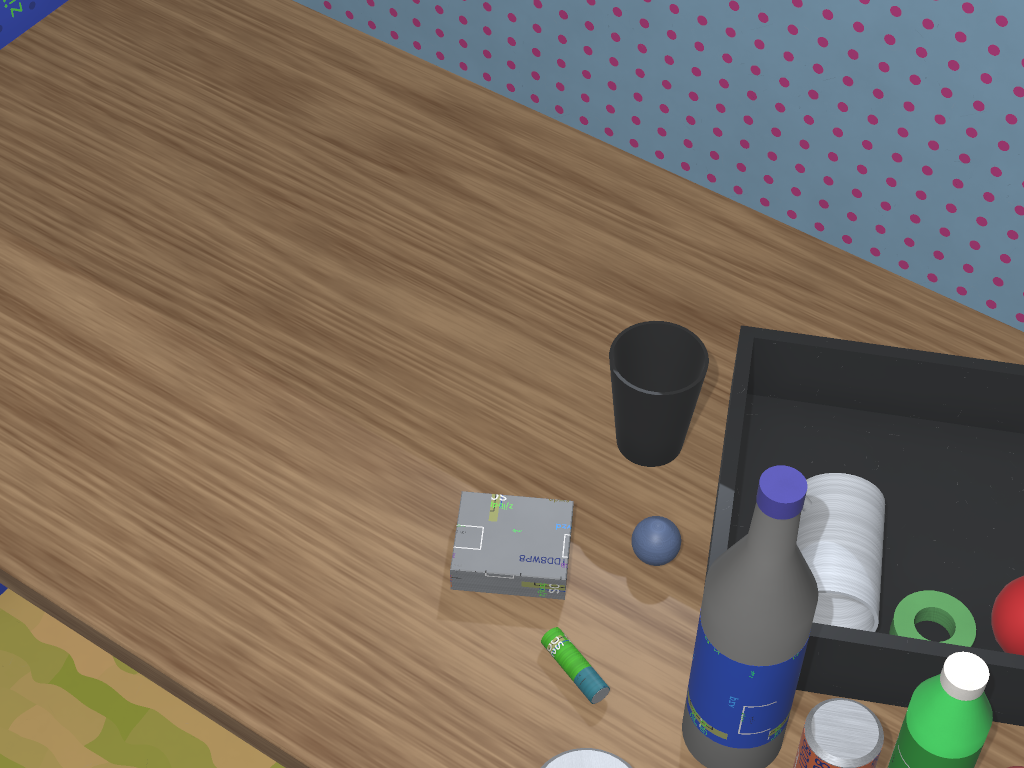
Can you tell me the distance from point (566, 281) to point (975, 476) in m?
0.406

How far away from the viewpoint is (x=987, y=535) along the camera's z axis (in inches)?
58.43

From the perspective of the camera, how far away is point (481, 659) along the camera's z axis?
140.3 cm

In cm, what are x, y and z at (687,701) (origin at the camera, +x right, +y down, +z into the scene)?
(12.8, 23.2, 132.9)

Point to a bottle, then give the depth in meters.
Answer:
(752, 634), 1.201 meters

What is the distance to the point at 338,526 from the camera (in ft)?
4.870

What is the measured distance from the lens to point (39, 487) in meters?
1.506

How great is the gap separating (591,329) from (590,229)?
128 mm

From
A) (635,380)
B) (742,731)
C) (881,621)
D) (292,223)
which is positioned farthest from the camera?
(292,223)

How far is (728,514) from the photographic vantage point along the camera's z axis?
1404mm

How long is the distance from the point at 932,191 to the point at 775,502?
0.672 metres

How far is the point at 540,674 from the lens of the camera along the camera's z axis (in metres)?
1.395

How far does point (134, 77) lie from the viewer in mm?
1851

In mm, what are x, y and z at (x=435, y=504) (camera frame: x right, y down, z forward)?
(-63, 99, 1501)

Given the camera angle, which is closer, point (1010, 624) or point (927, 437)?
point (1010, 624)

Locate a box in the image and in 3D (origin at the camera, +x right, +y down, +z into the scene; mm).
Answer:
[512, 545], at (0, 128, 1439)

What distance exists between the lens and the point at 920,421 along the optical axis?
1563 millimetres

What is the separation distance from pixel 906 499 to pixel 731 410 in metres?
0.170

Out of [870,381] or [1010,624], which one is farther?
[870,381]
